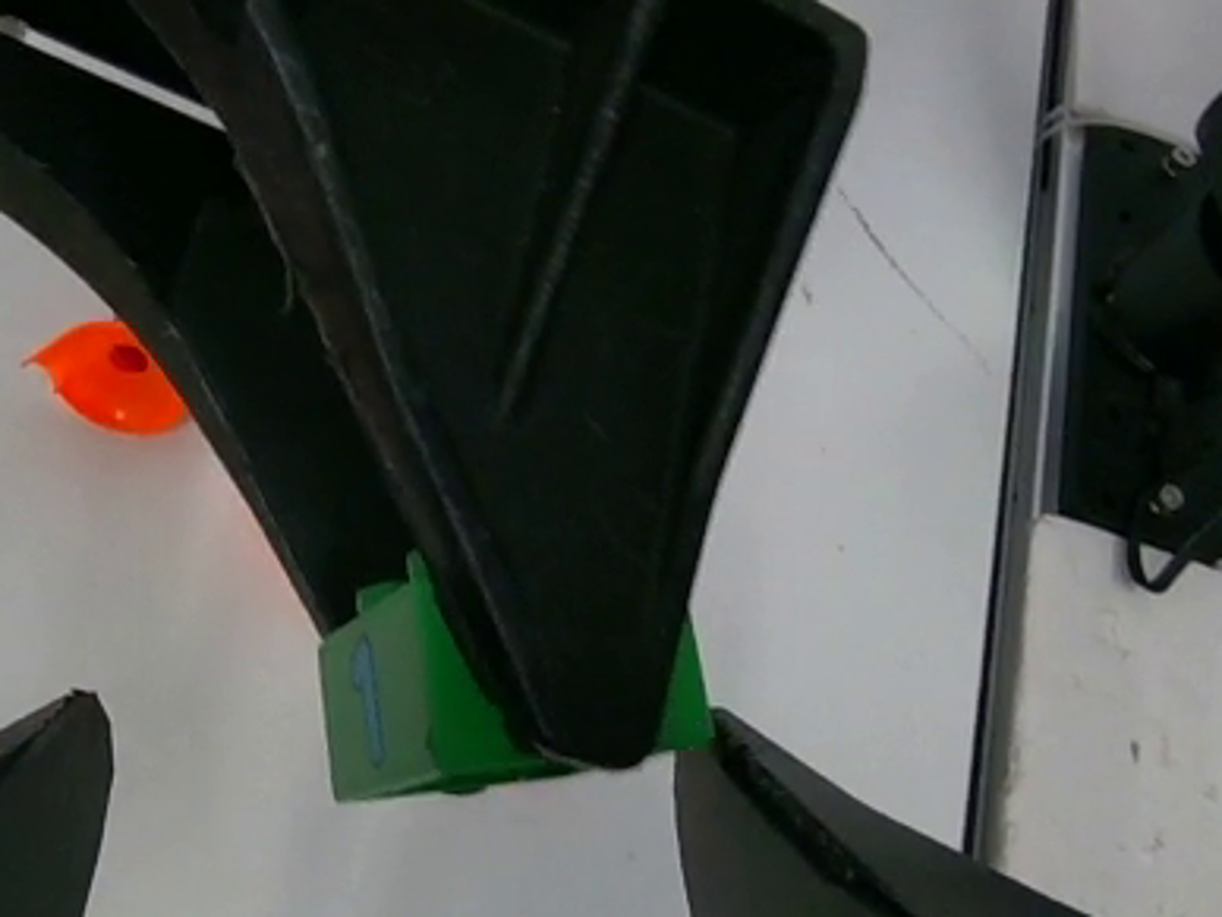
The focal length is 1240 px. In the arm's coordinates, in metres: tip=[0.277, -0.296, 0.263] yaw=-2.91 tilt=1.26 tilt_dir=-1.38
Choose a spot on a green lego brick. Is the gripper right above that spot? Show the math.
Green lego brick: pixel (417, 729)
Where the gripper would land: (387, 727)
Error right in the image ≈ 0.001 m
Error up in the image ≈ -0.006 m
Image right, in the arm's axes = (cos(yaw), sin(yaw)) = (cos(-2.91), sin(-2.91)) = (-0.973, -0.230)
Image up, in the arm's axes = (-sin(yaw), cos(yaw)) = (0.230, -0.973)
Move = error right × image right + error up × image up = 0.001 × (-0.973, -0.230) + (-0.006) × (0.230, -0.973) = (-0.002, 0.006) m
New position = tip + move = (0.277, -0.296) + (-0.002, 0.006) = (0.275, -0.290) m
Length of the move = √((-0.002)² + 0.006²) = 0.006 m
Lined up (within 0.02 m)? 0.006 < 0.02, so yes
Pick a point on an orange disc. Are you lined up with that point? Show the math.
Orange disc: pixel (102, 370)
Where the gripper would land: (387, 727)
Error right in the image ≈ -0.080 m
Error up in the image ≈ 0.181 m
Image right, in the arm's axes = (cos(yaw), sin(yaw)) = (cos(-2.91), sin(-2.91)) = (-0.973, -0.230)
Image up, in the arm's axes = (-sin(yaw), cos(yaw)) = (0.230, -0.973)
Move = error right × image right + error up × image up = -0.080 × (-0.973, -0.230) + 0.181 × (0.230, -0.973) = (0.119, -0.158) m
New position = tip + move = (0.277, -0.296) + (0.119, -0.158) = (0.396, -0.454) m
Length of the move = √(0.119² + (-0.158)²) = 0.198 m
Lined up (within 0.02 m)? 0.198 ≥ 0.02, so no
